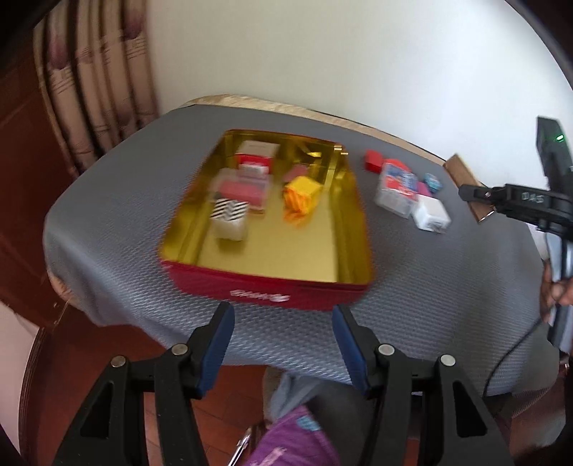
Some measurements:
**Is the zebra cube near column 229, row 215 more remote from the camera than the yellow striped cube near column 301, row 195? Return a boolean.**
False

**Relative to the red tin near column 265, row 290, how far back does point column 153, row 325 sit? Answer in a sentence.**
Depth-wise, point column 153, row 325 exceeds the red tin near column 265, row 290 by 4 centimeters.

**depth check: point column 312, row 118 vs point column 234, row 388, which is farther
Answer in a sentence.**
Of point column 312, row 118 and point column 234, row 388, the more remote from the camera is point column 234, row 388.

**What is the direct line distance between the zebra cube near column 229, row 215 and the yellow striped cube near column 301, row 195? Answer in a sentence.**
As the crow flies, the zebra cube near column 229, row 215 to the yellow striped cube near column 301, row 195 is 9 centimeters.

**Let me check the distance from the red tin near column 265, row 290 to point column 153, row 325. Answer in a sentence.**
From the red tin near column 265, row 290 to point column 153, row 325 it is 15 centimeters.

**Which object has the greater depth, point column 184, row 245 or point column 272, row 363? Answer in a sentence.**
Depth comparison of point column 184, row 245 and point column 272, row 363: the farther is point column 184, row 245.

